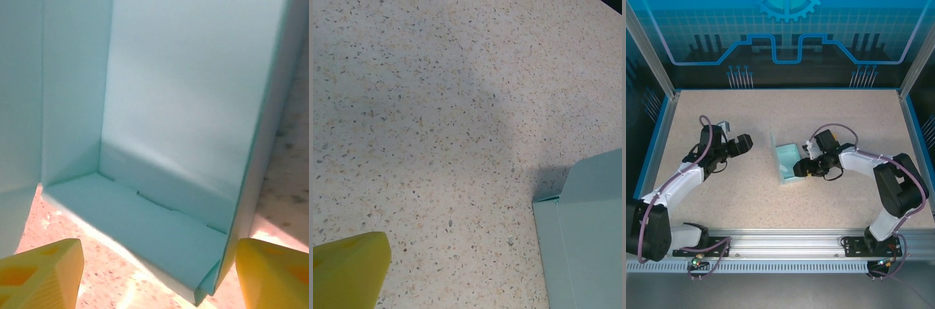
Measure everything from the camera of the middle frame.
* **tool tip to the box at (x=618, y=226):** 0.12 meters
